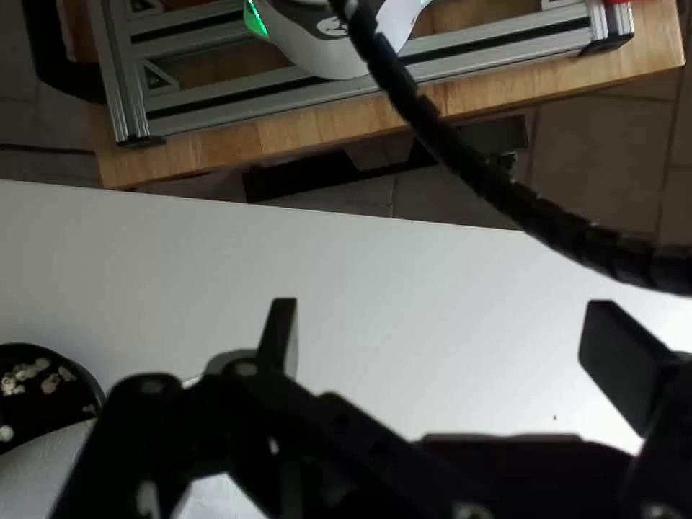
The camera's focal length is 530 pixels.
the spot at pixel (6, 118) z-depth (cm) ... 134.2
the black bowl @ (35, 414) z-depth (cm) ... 58.8
the spot at pixel (246, 45) z-depth (cm) ... 53.8
